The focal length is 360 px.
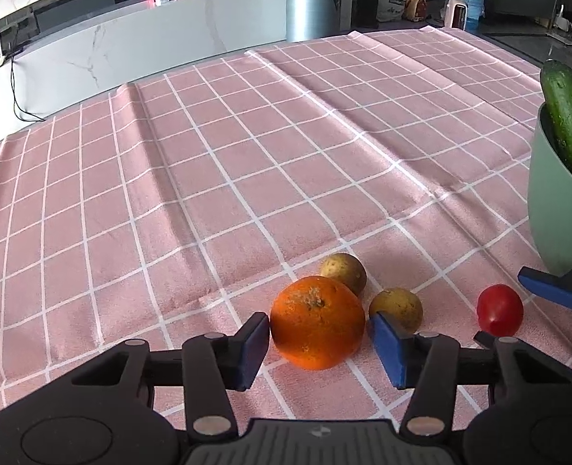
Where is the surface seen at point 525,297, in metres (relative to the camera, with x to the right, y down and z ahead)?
(0.145, 0.040, 0.185)

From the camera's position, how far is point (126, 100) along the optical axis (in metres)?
0.367

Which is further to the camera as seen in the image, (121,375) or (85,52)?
(85,52)

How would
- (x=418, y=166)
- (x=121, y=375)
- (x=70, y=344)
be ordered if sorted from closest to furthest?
(x=121, y=375) < (x=70, y=344) < (x=418, y=166)

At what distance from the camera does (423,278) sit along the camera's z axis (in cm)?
20.1

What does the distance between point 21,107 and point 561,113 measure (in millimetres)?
1721

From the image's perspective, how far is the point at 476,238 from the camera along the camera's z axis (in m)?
0.219

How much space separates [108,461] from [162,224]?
7.92 inches

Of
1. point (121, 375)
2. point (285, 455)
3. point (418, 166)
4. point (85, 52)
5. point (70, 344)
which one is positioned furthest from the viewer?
point (85, 52)

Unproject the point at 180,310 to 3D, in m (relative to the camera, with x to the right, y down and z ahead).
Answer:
(-0.059, 0.043, 0.193)

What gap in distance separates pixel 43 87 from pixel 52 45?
0.597 ft

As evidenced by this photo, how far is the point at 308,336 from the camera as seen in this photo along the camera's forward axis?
0.148m

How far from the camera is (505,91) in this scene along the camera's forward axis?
37.9cm

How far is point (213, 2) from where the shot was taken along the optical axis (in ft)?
4.395

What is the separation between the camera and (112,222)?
24.3 centimetres

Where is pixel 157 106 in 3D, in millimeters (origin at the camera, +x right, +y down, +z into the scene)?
(-140, -134, 359)

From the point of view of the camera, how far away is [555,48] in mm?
1995

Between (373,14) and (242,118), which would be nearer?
(242,118)

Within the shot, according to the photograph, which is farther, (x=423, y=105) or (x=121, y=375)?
(x=423, y=105)

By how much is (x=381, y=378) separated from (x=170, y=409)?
10.4 centimetres

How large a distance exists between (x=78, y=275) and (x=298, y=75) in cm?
31.1

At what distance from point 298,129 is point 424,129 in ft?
0.379

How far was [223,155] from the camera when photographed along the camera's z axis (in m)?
0.289
